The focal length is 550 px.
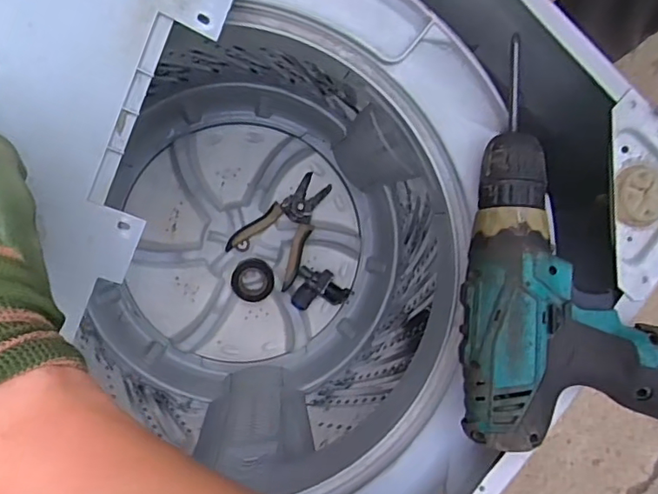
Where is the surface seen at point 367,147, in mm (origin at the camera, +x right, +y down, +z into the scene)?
(49, -127, 706)

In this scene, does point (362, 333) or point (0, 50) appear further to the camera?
point (362, 333)

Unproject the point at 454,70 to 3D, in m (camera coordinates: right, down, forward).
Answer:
(0.085, -0.120, 0.373)

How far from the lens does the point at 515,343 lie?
0.319 meters

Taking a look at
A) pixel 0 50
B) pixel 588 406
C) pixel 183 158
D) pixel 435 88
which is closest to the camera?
pixel 0 50

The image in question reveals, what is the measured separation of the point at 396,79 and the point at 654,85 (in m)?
1.195

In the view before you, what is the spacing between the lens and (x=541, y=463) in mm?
1210

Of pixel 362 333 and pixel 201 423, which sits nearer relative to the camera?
pixel 201 423

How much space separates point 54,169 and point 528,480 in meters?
1.207

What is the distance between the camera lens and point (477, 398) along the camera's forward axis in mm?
325

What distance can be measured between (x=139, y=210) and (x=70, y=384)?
0.565 meters

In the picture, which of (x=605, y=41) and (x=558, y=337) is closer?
(x=558, y=337)

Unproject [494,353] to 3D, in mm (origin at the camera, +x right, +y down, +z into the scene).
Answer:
(96, 62, 320)

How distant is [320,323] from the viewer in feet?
2.580

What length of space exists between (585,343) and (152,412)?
1.527 feet

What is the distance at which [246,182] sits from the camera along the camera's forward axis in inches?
30.13

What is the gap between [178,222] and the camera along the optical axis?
2.483 feet

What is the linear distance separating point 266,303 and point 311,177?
18.7cm

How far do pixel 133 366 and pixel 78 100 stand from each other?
449mm

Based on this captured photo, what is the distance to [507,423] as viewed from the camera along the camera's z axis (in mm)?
316

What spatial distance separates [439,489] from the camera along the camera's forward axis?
1.253ft

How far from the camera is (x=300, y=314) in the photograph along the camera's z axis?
75.5 cm

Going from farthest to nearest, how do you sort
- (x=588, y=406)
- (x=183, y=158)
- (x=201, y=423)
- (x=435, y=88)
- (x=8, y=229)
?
(x=588, y=406) > (x=183, y=158) > (x=201, y=423) > (x=435, y=88) > (x=8, y=229)
